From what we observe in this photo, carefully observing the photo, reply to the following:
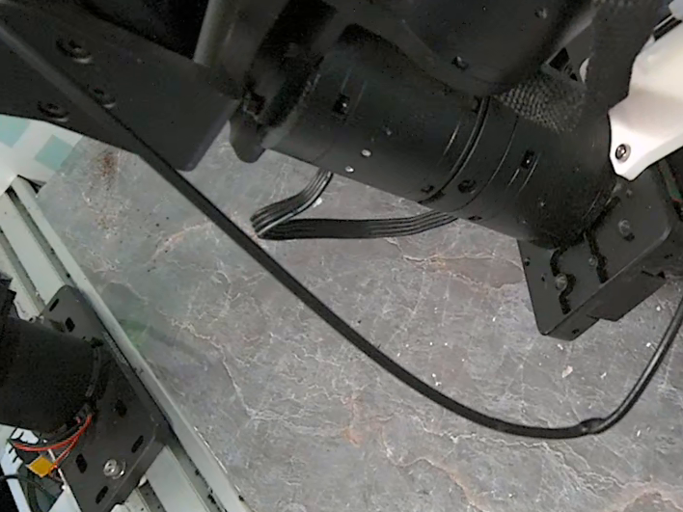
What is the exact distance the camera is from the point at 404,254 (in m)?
0.396

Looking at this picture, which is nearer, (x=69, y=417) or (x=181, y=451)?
(x=181, y=451)

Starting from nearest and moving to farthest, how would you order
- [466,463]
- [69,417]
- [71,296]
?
1. [466,463]
2. [69,417]
3. [71,296]

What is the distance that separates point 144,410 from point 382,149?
34.0 cm

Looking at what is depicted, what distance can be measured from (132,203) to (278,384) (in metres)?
0.257

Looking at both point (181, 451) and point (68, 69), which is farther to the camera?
point (181, 451)

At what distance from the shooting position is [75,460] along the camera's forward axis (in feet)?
1.632

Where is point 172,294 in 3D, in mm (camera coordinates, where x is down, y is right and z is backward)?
(26, -112, -526)

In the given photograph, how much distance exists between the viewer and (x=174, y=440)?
0.465m

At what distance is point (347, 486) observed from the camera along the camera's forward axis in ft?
1.173

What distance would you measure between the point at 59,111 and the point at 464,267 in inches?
9.10

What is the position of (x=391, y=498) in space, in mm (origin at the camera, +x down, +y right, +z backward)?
(115, 27, -337)

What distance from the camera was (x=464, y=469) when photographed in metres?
0.316

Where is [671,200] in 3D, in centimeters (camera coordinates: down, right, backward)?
(-1.8, 10.8, -19.3)

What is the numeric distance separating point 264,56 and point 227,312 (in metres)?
0.317

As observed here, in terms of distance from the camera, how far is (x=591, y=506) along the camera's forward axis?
0.267 meters

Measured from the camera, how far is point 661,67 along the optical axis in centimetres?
18.4

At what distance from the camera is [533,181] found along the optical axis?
19.8 cm

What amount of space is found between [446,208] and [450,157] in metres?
0.024

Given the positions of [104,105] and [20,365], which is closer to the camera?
[104,105]

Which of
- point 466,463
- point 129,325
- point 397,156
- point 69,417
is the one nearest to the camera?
point 397,156

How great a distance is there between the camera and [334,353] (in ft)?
1.320
